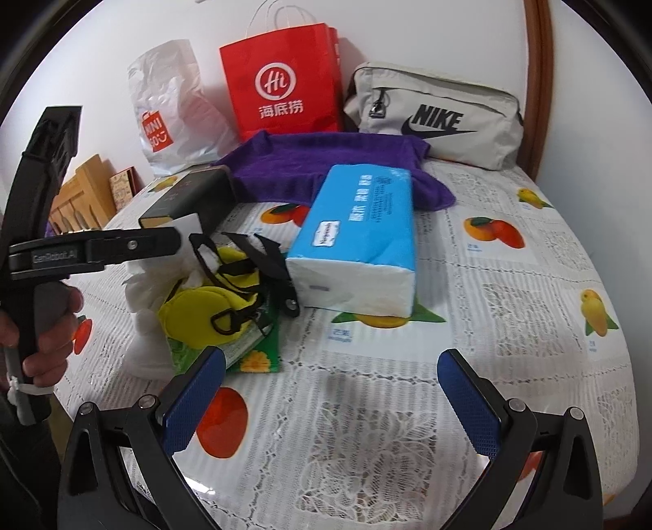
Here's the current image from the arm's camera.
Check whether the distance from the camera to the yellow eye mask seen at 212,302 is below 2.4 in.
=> no
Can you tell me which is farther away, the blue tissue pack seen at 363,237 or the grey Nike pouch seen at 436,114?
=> grey Nike pouch
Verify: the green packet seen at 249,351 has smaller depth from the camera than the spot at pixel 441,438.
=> no
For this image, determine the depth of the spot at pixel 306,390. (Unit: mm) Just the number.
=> 158
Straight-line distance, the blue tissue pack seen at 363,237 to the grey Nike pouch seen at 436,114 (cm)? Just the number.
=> 35.8
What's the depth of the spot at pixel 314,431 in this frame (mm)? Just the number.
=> 137
